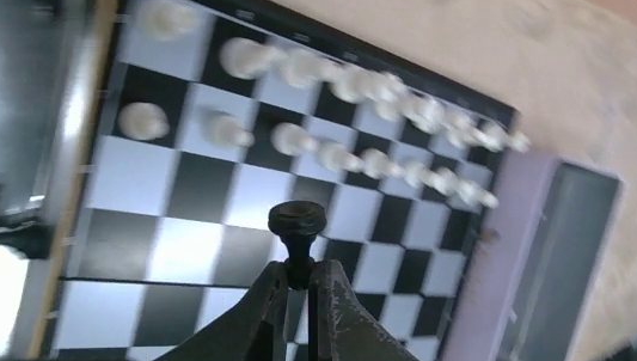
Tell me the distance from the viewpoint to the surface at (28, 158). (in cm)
21.1
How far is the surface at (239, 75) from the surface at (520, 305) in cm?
33.6
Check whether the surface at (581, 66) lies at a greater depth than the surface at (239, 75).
Yes
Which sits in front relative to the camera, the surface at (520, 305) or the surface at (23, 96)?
surface at (23, 96)
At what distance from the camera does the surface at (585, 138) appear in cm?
44.0
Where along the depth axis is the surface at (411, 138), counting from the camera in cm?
30.6
